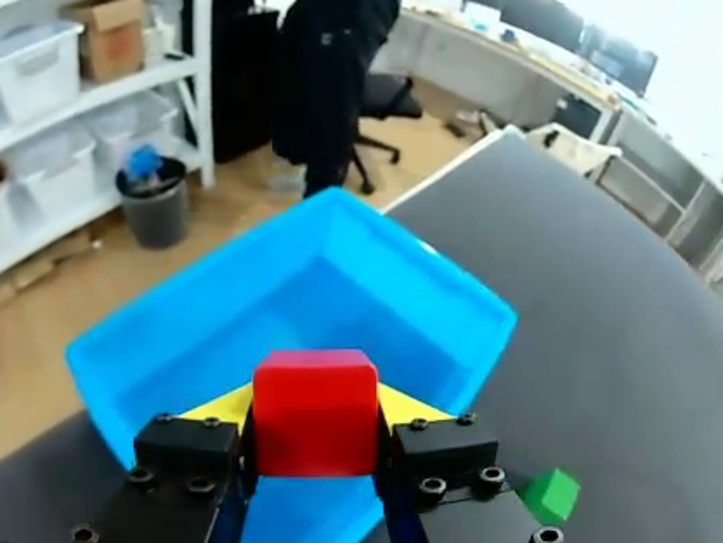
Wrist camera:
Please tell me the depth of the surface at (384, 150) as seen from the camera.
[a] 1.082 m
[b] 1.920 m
b
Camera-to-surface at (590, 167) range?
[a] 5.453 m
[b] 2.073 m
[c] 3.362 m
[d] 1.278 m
d
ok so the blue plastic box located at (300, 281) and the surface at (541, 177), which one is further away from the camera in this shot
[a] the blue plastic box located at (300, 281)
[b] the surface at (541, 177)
b
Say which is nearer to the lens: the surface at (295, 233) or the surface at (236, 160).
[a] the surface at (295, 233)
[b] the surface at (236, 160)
a
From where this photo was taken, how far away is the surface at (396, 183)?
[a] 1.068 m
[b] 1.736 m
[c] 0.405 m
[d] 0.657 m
b
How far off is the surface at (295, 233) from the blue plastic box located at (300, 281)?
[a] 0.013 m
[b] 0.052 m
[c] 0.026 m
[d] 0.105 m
b
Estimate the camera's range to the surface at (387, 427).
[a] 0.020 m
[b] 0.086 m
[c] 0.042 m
b
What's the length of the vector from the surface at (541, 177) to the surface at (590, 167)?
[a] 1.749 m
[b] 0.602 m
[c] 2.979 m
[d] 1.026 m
d
